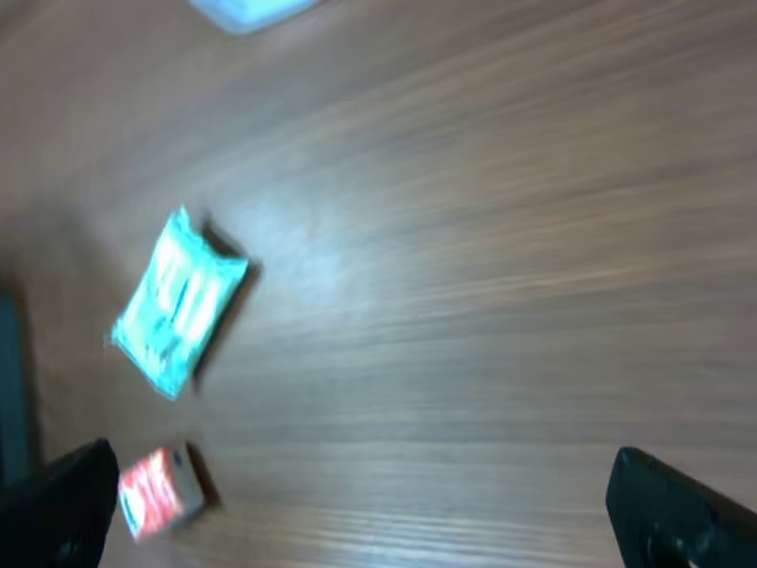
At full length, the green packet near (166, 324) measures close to 115 millimetres.
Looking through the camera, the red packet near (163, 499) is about 406 millimetres away.
